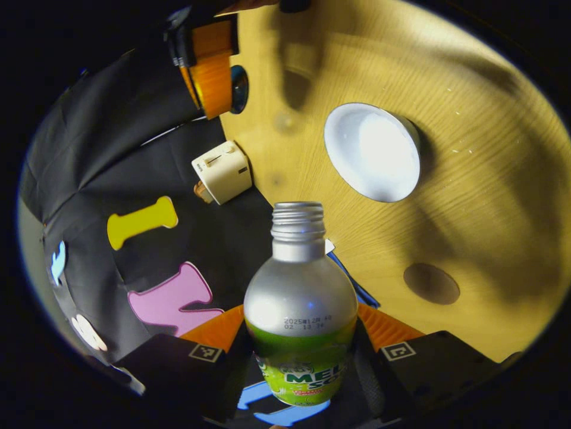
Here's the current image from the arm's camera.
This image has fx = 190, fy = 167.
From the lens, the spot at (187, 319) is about 33.7 centimeters away.
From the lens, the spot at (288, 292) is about 7.2 centimeters away.
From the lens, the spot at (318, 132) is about 20.6 centimeters away.
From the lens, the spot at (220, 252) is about 47.5 centimeters away.
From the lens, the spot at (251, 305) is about 7.9 centimeters away.
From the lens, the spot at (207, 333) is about 7.7 centimeters away.
